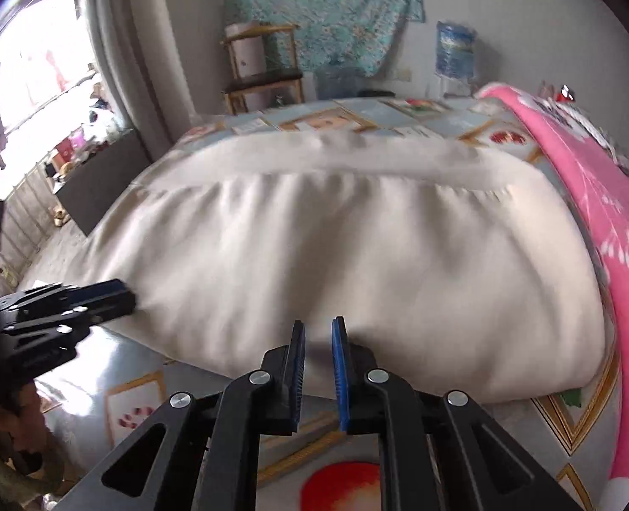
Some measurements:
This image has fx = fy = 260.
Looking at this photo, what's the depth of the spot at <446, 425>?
5.9 cm
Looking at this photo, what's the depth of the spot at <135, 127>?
109.4 cm
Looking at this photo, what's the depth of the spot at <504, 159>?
21.6 cm
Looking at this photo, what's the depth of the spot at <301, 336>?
10.7 cm
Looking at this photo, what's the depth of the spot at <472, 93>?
119.5 cm
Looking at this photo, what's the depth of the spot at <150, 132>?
120.6 cm
